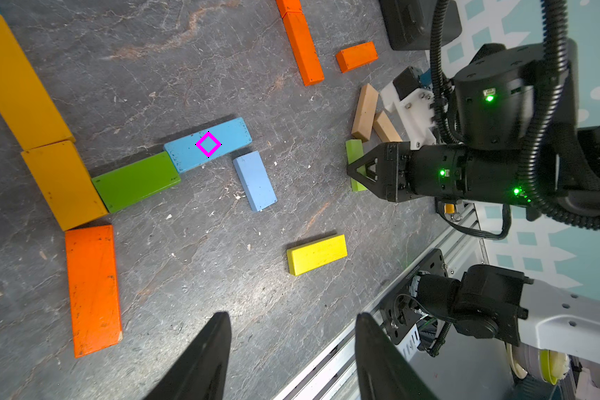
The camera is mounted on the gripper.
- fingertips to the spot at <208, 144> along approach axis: 17.2 centimeters
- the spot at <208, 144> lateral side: left
